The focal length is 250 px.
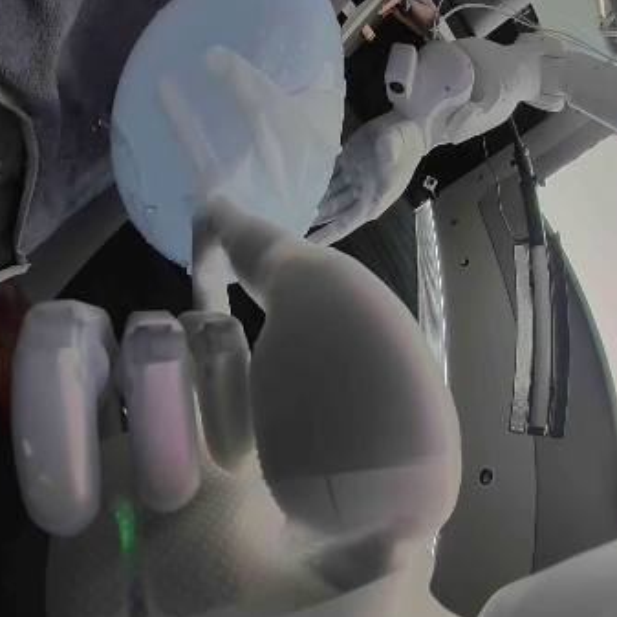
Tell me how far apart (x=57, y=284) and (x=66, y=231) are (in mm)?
92

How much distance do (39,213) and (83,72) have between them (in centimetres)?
10.3

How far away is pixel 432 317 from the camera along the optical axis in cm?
188.9

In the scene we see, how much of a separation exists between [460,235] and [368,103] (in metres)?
1.36

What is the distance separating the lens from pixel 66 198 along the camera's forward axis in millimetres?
139

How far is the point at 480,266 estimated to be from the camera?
5.643 ft

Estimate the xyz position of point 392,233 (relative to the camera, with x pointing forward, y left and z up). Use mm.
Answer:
(2017, -723, 493)

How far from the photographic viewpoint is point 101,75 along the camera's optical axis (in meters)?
0.10

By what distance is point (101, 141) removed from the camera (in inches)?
5.61

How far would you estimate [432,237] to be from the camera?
2311 millimetres

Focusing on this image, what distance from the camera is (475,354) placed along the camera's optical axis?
147.0cm

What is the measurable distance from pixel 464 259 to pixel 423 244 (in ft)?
1.76

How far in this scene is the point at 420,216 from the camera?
102.24 inches

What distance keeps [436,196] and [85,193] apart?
9.989 feet

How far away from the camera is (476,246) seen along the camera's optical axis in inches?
71.84

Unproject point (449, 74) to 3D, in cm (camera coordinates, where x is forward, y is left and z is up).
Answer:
(20.5, -16.7, 19.8)

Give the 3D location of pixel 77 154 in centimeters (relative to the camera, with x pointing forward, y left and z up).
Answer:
(12.2, 17.9, 9.9)

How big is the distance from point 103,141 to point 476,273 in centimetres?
218.1
